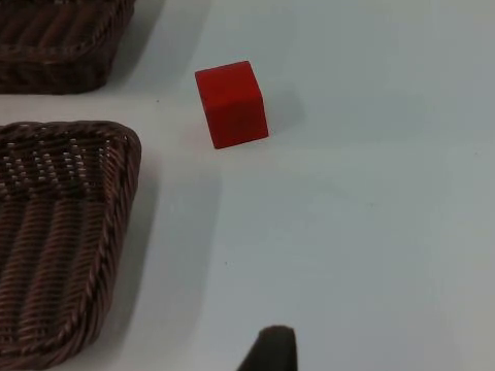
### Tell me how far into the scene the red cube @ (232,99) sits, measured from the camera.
~0.514 meters.

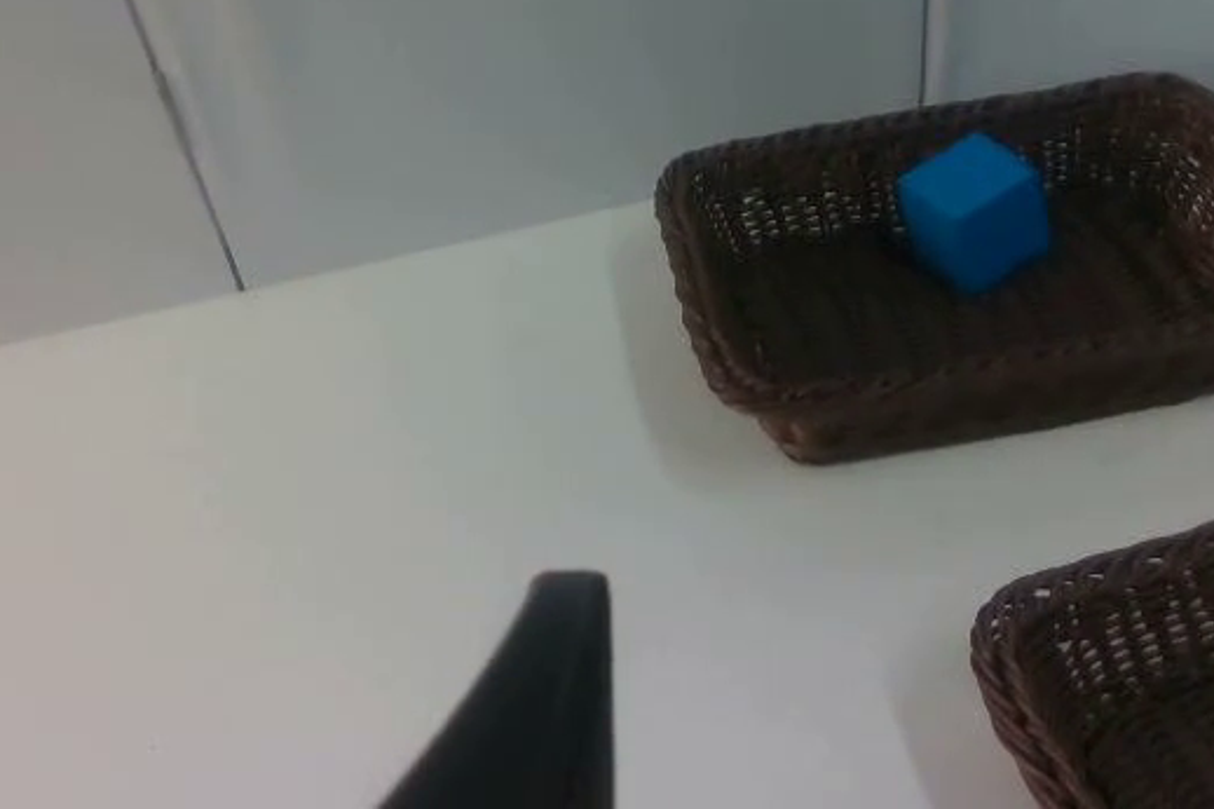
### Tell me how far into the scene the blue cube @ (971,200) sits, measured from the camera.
~0.685 meters.

